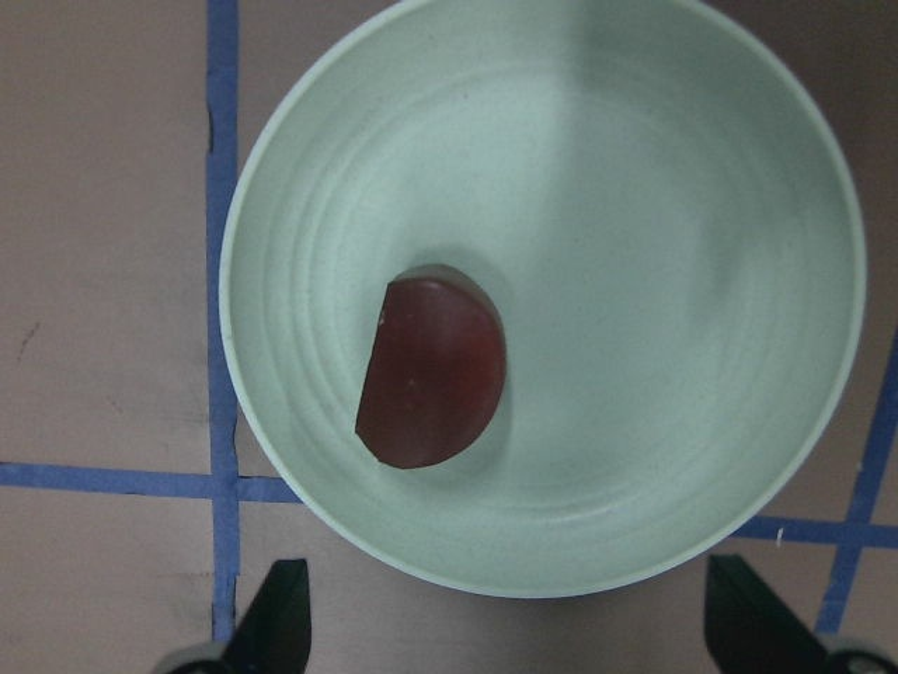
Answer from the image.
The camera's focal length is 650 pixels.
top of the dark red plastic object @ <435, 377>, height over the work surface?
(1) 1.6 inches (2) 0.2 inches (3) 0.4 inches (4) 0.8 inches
1
